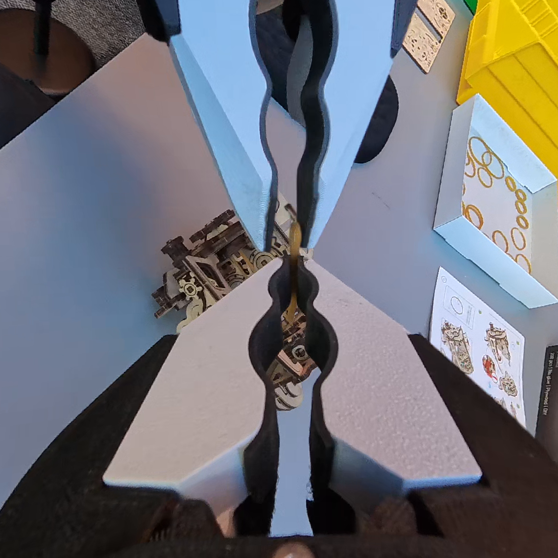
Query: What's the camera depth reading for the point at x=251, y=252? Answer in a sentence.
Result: The depth at the point at x=251, y=252 is 0.205 m.
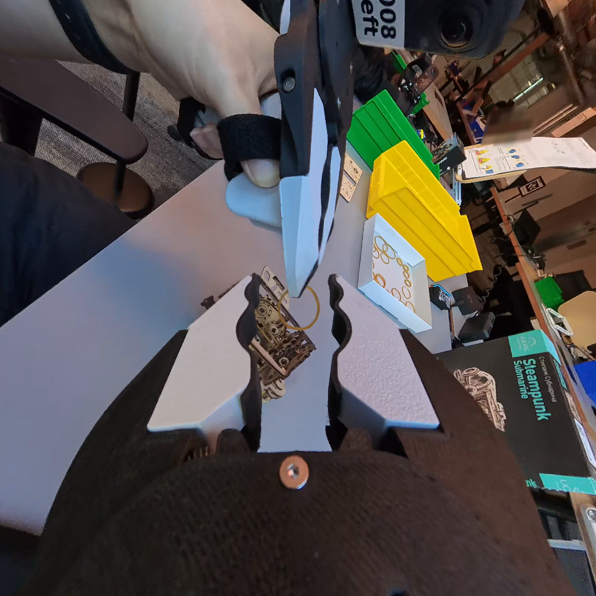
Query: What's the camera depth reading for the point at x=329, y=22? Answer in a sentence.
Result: The depth at the point at x=329, y=22 is 0.117 m.
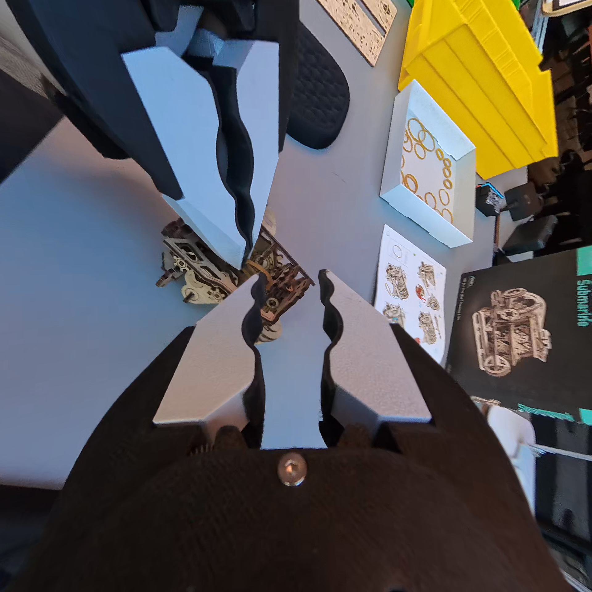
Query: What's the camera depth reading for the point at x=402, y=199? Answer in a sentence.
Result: The depth at the point at x=402, y=199 is 0.324 m.
